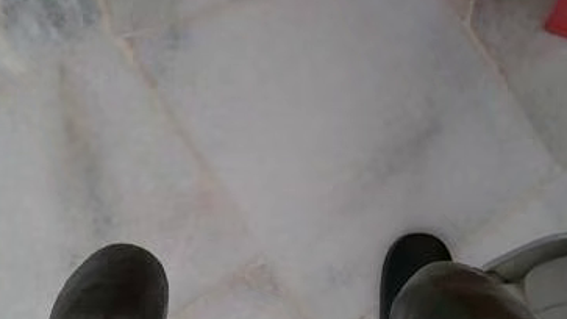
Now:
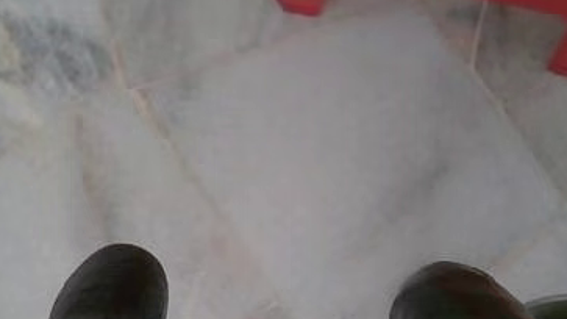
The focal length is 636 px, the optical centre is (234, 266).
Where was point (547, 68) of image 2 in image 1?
[543, 27]
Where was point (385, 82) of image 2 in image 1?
[379, 37]
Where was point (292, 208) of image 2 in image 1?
[282, 165]
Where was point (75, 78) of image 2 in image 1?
[60, 24]
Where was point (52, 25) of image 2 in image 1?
out of view
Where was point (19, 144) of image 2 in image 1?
out of view
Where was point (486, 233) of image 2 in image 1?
[476, 194]
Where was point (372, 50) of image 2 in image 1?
[367, 4]
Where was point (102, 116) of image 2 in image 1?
[87, 65]
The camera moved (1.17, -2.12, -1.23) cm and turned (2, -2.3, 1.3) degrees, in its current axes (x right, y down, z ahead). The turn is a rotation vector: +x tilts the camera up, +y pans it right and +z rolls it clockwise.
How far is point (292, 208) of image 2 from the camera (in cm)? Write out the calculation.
Same point in image 1: (282, 165)
Lens distortion: small
With the camera's turn undone = (282, 165) rotated by (-2, 2.3, -1.3) degrees = (305, 186)
Parallax in y = 186 - 208 = -22 px
Pixels from centre = 186 - 266 = -80 px
Depth = (focal length × move down - pixels from centre × move ahead) / parallax = (636 × (-2.12) - (-80) × (-1.23)) / (-22) = (-1348.32 - 98.4) / (-22) = -1446.72 / (-22) = 65.8 cm
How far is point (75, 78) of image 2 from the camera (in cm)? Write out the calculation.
Same point in image 1: (60, 24)
Lens distortion: small
With the camera's turn undone = (60, 24) rotated by (-2, 2.3, -1.3) degrees = (84, 55)
Parallax in y = 55 - 78 = -23 px
Pixels from centre = 55 - 266 = -211 px
Depth = (focal length × move down - pixels from centre × move ahead) / parallax = (636 × (-2.12) - (-211) × (-1.23)) / (-23) = (-1348.32 - 259.53) / (-23) = -1607.85 / (-23) = 69.9 cm
